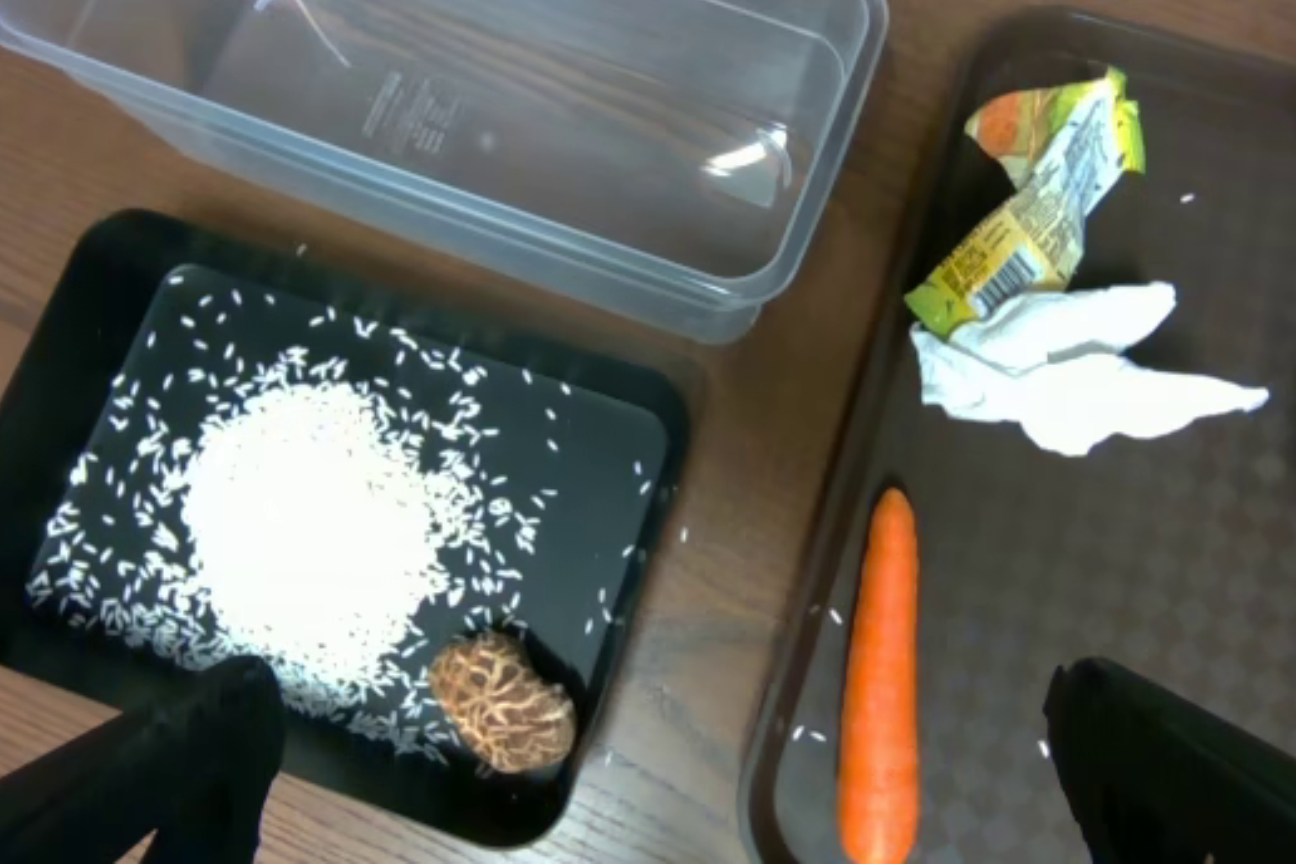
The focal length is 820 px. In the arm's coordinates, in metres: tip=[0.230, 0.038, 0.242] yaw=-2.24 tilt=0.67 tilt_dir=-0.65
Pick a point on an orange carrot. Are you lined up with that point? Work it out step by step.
Orange carrot: pixel (880, 792)
Spot straight below the gripper: (676, 620)
Error right in the image ≈ 0.077 m
Error up in the image ≈ -0.060 m
Image right, in the arm's axes = (cos(yaw), sin(yaw)) = (cos(-2.24), sin(-2.24)) = (-0.620, -0.784)
Image up, in the arm's axes = (-sin(yaw), cos(yaw)) = (0.784, -0.620)
Move = error right · image right + error up · image up = 0.077 · (-0.620, -0.784) + (-0.060) · (0.784, -0.620) = (-0.095, -0.023) m
New position = tip + move = (0.230, 0.038) + (-0.095, -0.023) = (0.135, 0.015) m
Distance to move = √((-0.095)² + (-0.023)²) = 0.098 m
Lined up (within 0.02 m)? 0.098 ≥ 0.02, so no
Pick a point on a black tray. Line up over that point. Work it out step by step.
Black tray: pixel (501, 812)
Spot straight below the gripper: (676, 620)
Error right in the image ≈ -0.069 m
Error up in the image ≈ -0.075 m
Image right, in the arm's axes = (cos(yaw), sin(yaw)) = (cos(-2.24), sin(-2.24)) = (-0.620, -0.784)
Image up, in the arm's axes = (-sin(yaw), cos(yaw)) = (0.784, -0.620)
Move = error right · image right + error up · image up = -0.069 · (-0.620, -0.784) + (-0.075) · (0.784, -0.620) = (-0.016, 0.101) m
New position = tip + move = (0.230, 0.038) + (-0.016, 0.101) = (0.214, 0.139) m
Distance to move = √((-0.016)² + 0.101²) = 0.102 m
Lined up to begin with (within 0.02 m)? 0.102 ≥ 0.02, so no
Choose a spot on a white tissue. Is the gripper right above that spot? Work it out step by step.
White tissue: pixel (1031, 370)
Spot straight below the gripper: (676, 620)
Error right in the image ≈ 0.142 m
Error up in the image ≈ 0.099 m
Image right, in the arm's axes = (cos(yaw), sin(yaw)) = (cos(-2.24), sin(-2.24)) = (-0.620, -0.784)
Image up, in the arm's axes = (-sin(yaw), cos(yaw)) = (0.784, -0.620)
Move = error right · image right + error up · image up = 0.142 · (-0.620, -0.784) + 0.099 · (0.784, -0.620) = (-0.010, -0.173) m
New position = tip + move = (0.230, 0.038) + (-0.010, -0.173) = (0.220, -0.135) m
Distance to move = √((-0.010)² + (-0.173)²) = 0.173 m
Lined up (within 0.02 m)? 0.173 ≥ 0.02, so no
